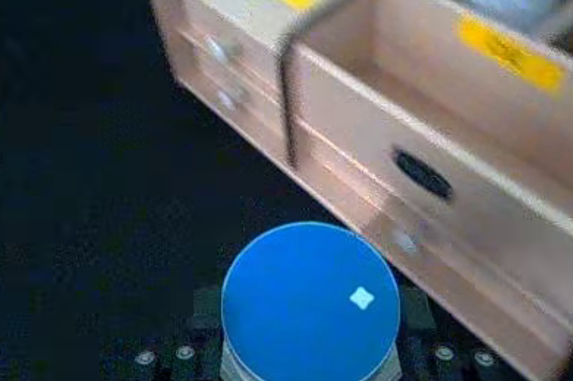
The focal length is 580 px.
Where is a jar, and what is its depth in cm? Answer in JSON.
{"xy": [309, 304], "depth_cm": 14.9}
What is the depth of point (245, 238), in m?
0.30
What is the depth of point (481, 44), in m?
0.25
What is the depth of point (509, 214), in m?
0.21
